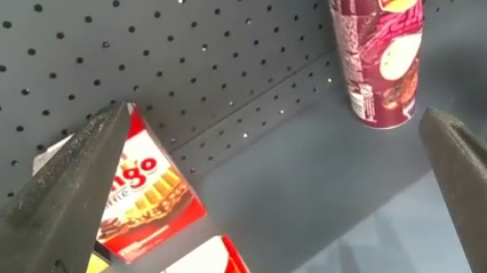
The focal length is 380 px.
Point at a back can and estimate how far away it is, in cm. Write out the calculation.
Location: (376, 26)
Endpoints: (335, 30), (422, 26)
Span in pixels = sqrt((422 - 335)^2 + (30 - 26)^2) = 87 px
Real span ≈ 7.5 cm
Depth = focal length * real span / span in pixels = 380 * 7.5 / 87 = 32.8 cm
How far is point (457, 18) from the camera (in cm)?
48.3
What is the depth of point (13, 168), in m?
0.320
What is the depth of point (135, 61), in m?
0.325
